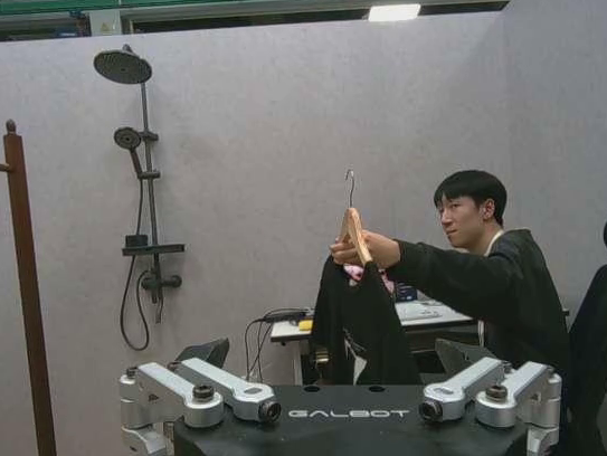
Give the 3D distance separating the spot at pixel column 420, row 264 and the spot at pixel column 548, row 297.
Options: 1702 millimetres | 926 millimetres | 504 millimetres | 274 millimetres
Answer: 504 millimetres
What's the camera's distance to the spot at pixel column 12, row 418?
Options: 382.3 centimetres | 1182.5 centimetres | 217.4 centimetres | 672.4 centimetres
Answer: 217.4 centimetres
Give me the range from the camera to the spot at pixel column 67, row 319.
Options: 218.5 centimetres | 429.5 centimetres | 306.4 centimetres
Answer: 218.5 centimetres
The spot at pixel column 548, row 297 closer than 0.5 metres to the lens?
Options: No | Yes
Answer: No
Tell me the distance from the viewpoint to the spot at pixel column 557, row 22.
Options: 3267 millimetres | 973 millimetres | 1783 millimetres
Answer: 1783 millimetres
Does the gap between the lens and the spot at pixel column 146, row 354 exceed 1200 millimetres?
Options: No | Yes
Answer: Yes
